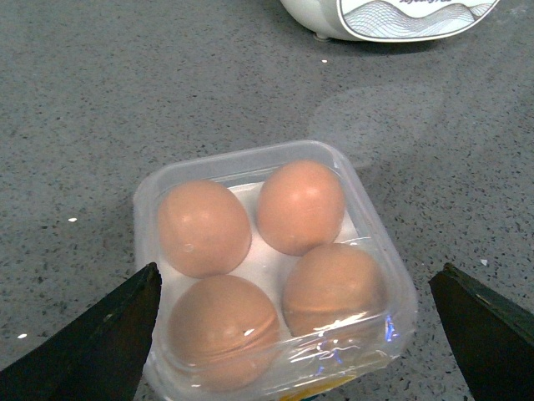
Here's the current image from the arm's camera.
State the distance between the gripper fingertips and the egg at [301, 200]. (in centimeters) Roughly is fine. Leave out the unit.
5
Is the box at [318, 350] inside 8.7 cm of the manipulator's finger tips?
yes
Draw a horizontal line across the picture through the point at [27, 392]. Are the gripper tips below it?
no
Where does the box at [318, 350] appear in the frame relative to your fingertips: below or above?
below
